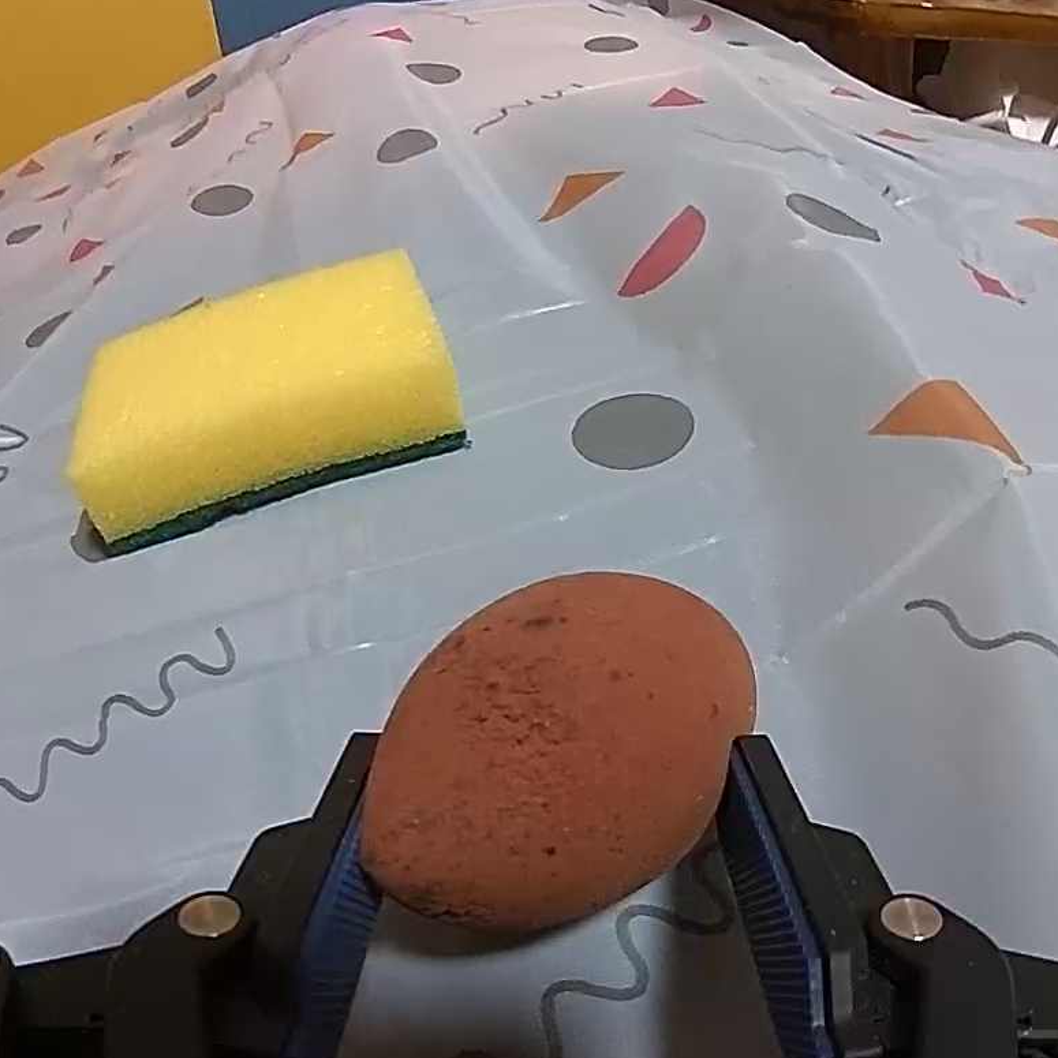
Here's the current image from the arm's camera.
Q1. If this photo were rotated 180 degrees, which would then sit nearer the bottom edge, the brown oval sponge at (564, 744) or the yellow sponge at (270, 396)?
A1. The yellow sponge.

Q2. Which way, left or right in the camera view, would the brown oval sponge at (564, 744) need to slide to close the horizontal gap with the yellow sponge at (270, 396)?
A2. Left.

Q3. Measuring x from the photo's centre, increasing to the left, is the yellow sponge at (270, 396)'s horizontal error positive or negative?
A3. Positive.

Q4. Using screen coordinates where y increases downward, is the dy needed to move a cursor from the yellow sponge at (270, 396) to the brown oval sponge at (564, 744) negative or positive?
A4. Positive.

